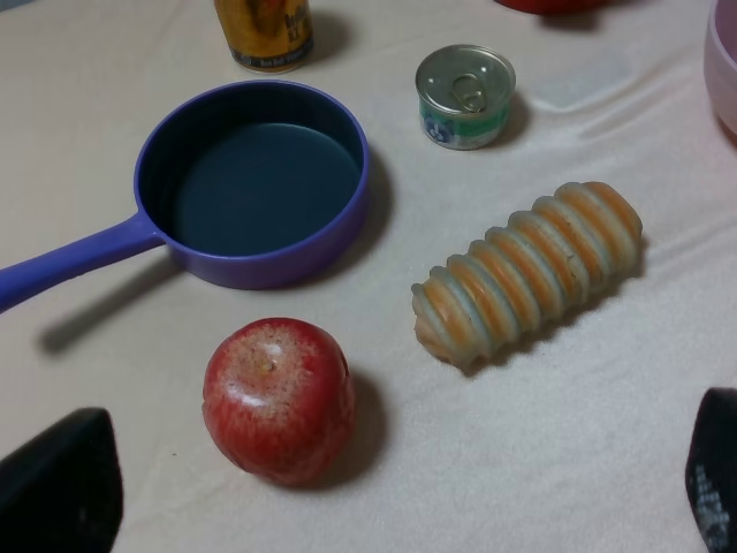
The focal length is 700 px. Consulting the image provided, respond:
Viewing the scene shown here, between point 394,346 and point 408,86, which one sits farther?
point 408,86

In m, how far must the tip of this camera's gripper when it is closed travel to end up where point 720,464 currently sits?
0.053

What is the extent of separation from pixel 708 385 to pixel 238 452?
0.252 metres

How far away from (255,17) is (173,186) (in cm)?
13.0

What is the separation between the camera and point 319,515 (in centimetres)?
35.4

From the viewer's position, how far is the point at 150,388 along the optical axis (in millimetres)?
394

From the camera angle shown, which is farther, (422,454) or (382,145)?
(382,145)

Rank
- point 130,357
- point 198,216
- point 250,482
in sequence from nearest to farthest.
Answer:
point 250,482 → point 130,357 → point 198,216

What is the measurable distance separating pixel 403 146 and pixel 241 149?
0.112m

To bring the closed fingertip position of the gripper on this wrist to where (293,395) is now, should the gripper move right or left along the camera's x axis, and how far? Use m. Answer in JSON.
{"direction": "left", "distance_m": 0.040}

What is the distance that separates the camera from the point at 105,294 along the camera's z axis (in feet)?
1.406

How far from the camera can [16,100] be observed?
20.62 inches

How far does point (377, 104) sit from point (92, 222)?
0.211m

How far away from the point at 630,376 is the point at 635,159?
0.159 metres

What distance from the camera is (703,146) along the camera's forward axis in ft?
1.548

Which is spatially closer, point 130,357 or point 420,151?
point 130,357

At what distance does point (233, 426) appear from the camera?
31.4 cm

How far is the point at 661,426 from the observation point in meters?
0.371

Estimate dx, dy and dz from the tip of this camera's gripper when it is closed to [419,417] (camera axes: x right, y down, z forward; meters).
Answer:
(0.021, 0.044, 0.255)

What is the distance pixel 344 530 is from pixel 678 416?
185mm

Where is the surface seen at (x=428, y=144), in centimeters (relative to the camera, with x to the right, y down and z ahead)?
(3.7, -9.4, 48.3)

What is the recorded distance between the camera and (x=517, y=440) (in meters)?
0.370

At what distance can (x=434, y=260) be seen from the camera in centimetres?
43.2

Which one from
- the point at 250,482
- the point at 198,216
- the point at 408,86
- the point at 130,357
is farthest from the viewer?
the point at 408,86

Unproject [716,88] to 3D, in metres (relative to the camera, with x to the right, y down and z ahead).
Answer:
(0.218, -0.123, 0.450)

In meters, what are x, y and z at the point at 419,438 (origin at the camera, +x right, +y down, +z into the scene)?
(0.024, 0.084, 0.373)

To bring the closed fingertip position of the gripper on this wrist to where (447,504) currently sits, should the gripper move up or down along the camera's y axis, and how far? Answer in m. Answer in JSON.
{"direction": "down", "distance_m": 0.083}
